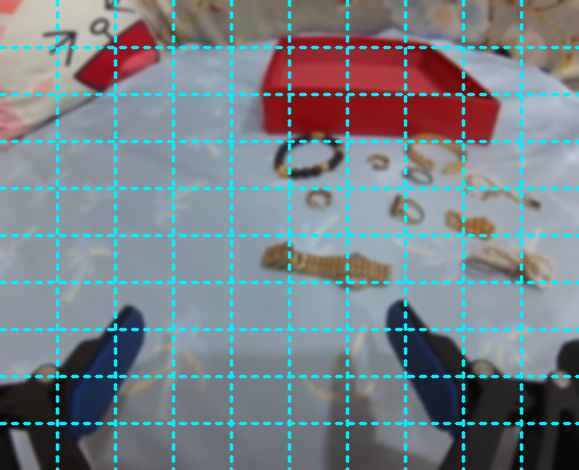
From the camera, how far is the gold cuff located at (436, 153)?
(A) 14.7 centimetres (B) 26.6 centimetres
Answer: (B)
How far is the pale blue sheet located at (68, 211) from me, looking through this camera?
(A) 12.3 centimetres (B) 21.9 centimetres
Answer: (B)
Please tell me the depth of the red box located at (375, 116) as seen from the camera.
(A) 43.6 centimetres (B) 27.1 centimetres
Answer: (B)
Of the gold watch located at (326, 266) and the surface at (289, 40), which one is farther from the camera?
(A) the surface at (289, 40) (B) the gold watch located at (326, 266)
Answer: (A)
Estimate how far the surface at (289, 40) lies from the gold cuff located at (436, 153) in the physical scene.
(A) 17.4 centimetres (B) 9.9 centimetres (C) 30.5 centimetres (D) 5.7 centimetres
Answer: (C)
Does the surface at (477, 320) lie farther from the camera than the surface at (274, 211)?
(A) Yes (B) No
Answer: (B)
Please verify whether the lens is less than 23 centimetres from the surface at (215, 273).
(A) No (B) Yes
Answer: (B)
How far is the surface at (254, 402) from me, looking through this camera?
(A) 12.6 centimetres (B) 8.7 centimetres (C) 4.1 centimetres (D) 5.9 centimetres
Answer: (A)
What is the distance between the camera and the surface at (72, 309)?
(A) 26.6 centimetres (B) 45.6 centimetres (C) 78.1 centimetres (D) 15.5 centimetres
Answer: (D)
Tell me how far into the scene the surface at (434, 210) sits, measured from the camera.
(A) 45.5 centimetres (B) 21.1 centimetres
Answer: (B)
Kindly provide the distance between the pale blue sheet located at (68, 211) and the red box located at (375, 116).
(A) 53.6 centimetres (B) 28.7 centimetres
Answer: (B)
